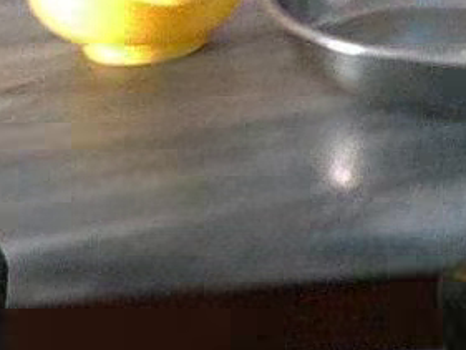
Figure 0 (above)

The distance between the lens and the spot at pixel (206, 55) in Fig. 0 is 312 millimetres.
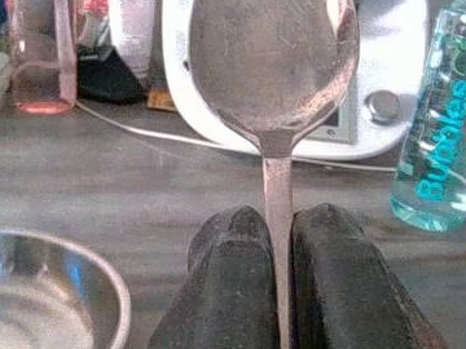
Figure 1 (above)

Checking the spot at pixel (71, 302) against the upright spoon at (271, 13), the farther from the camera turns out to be the spot at pixel (71, 302).
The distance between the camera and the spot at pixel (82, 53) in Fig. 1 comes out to 651 millimetres.
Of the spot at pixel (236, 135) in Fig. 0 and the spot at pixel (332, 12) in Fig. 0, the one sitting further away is the spot at pixel (332, 12) in Fig. 0.
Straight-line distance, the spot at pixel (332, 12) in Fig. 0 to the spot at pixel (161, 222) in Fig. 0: 150 millimetres.
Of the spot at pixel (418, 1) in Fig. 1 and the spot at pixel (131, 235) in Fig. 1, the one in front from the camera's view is the spot at pixel (131, 235) in Fig. 1.
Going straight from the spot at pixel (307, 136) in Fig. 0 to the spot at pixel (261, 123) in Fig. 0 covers 20 millimetres.
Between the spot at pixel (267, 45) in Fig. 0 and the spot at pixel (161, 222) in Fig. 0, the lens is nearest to the spot at pixel (161, 222) in Fig. 0.
